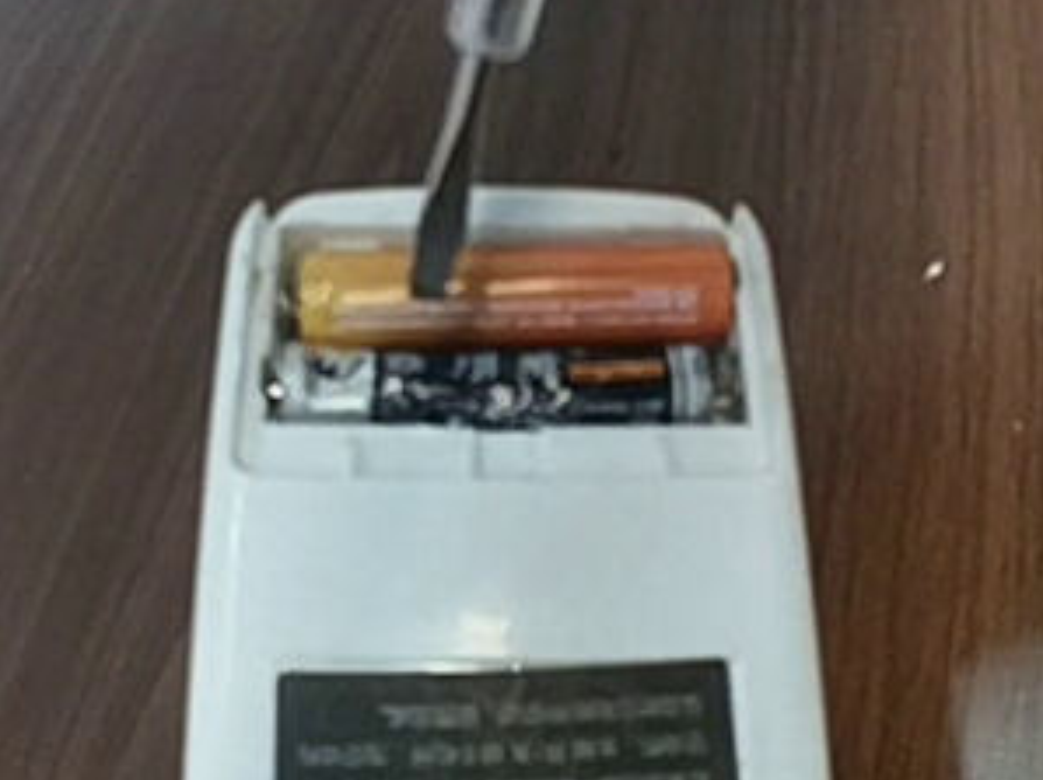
**Checking: how far is the dark label @ x=568, y=767 from the orange battery @ x=516, y=295 (mm)?**
The distance is about 46 millimetres.

**How long is the orange battery @ x=516, y=295 in actual size (mm)?**
Probably 43 millimetres.

**Okay, the dark battery @ x=397, y=390 versus the dark label: which one's closer to the camera?**
That's the dark label.

